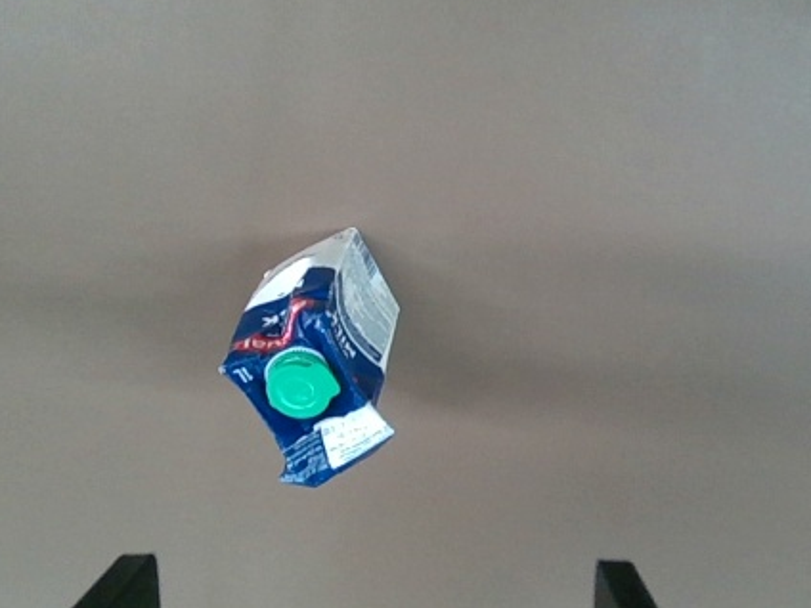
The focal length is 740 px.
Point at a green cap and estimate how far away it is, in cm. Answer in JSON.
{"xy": [303, 383], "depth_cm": 35.9}
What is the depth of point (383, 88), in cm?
49.0
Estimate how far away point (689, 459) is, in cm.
58.8
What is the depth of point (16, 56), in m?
0.47
